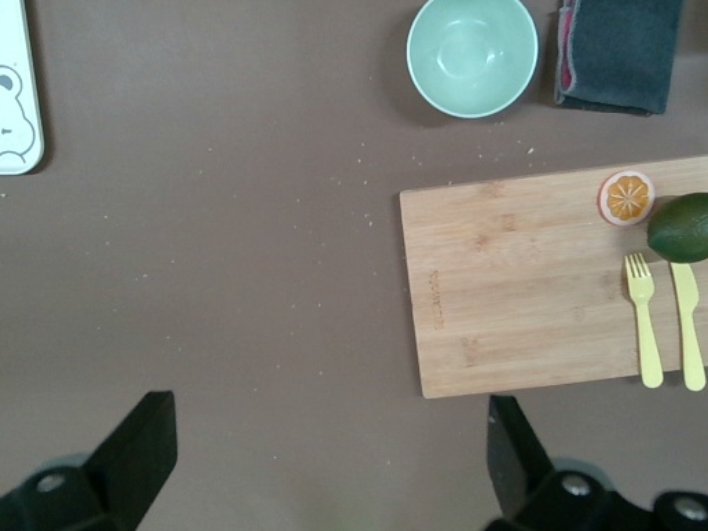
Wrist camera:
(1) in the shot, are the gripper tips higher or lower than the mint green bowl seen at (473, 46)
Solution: lower
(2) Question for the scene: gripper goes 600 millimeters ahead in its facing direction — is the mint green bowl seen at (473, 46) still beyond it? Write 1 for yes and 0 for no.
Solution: 0
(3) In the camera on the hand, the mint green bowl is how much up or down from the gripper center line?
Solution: up by 181 millimeters
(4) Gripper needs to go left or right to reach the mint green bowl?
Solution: right
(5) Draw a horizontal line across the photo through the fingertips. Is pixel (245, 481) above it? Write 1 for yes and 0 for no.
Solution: 0
